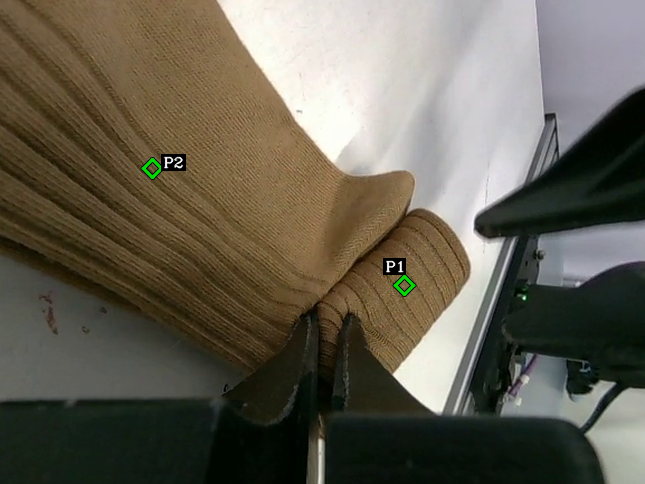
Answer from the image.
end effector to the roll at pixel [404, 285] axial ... 0.014 m
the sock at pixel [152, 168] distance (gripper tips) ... 0.076 m
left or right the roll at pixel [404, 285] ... right
